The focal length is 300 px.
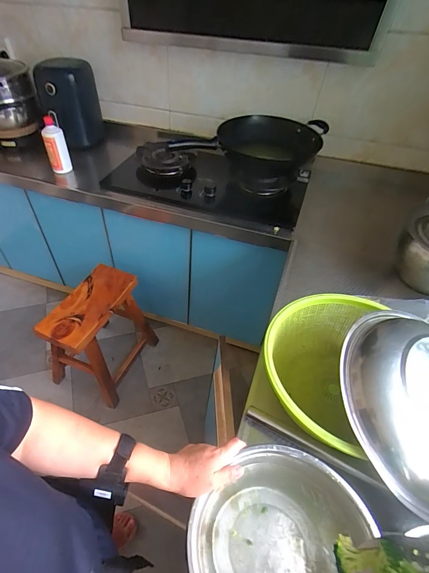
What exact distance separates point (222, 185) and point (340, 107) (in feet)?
1.52

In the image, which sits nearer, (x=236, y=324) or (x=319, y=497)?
(x=319, y=497)

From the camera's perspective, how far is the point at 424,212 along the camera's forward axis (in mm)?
916

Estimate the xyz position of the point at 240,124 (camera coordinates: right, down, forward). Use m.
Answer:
(0.083, -0.597, 1.262)

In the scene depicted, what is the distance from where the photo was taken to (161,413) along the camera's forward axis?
129.9cm

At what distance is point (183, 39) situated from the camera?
3.850 feet

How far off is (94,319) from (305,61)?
114.5 cm

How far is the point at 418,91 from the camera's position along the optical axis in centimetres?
111.8

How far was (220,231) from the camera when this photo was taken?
110.1cm

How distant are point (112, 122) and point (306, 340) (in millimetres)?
1486

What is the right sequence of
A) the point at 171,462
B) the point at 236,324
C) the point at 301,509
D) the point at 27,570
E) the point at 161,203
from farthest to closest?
1. the point at 236,324
2. the point at 161,203
3. the point at 301,509
4. the point at 171,462
5. the point at 27,570

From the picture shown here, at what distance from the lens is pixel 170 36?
3.954 feet

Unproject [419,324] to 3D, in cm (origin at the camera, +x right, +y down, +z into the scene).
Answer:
(35.9, 7.6, 57.6)

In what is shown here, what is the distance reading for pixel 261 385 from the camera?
60.5cm

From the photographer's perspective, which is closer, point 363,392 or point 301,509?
point 301,509

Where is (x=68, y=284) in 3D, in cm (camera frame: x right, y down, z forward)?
(-83.8, 0.1, 164.5)

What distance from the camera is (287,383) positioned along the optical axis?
647 millimetres

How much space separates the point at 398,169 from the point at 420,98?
232 mm

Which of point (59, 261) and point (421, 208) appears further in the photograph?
point (59, 261)

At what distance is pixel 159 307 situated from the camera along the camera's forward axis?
1513 millimetres

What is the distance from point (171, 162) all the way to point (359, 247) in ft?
2.55

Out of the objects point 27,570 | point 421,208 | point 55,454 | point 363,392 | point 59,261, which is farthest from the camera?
point 59,261

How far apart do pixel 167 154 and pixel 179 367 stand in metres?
0.96
